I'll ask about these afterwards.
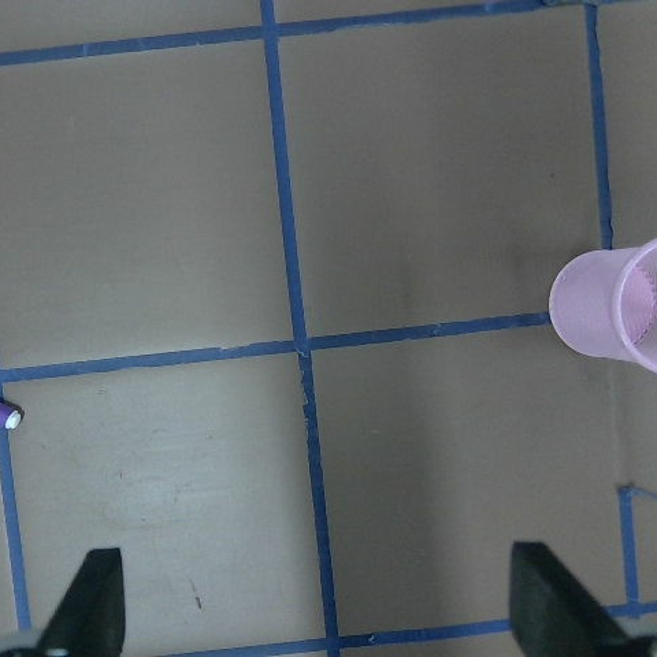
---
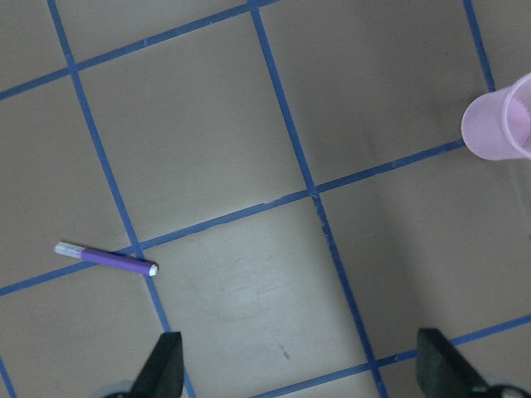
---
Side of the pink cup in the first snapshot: right.
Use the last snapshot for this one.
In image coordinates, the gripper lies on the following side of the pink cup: left.
